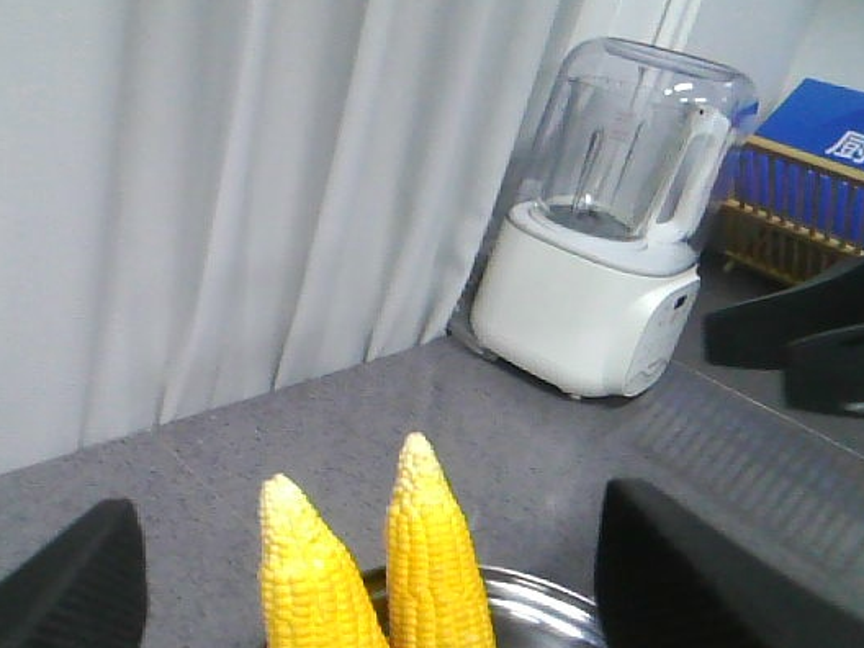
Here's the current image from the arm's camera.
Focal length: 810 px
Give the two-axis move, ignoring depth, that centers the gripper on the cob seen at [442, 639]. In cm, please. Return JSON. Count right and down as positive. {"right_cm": 3.5, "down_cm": 18.0}
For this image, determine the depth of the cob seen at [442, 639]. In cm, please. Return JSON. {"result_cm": 35.5}
